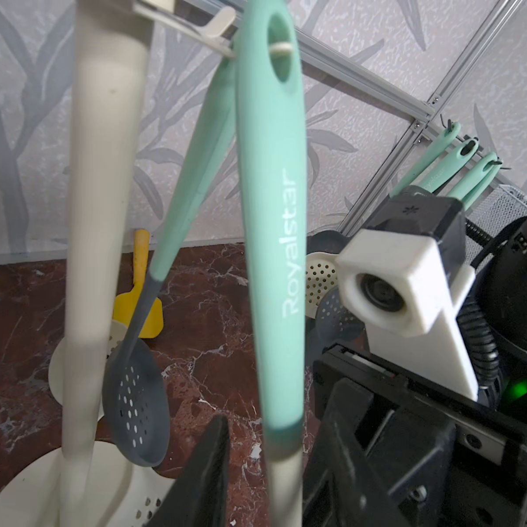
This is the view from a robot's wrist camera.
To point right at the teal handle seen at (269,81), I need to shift 0.2 centimetres left and 9.1 centimetres up.
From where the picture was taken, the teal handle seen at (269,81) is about 5.2 centimetres away.
